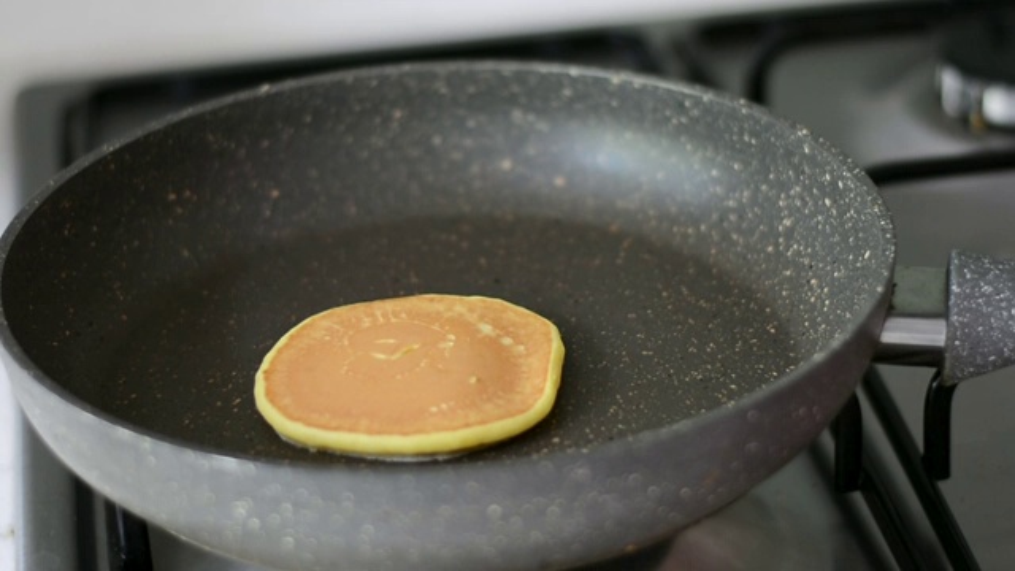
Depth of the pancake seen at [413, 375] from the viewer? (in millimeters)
593
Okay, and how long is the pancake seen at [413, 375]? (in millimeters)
93
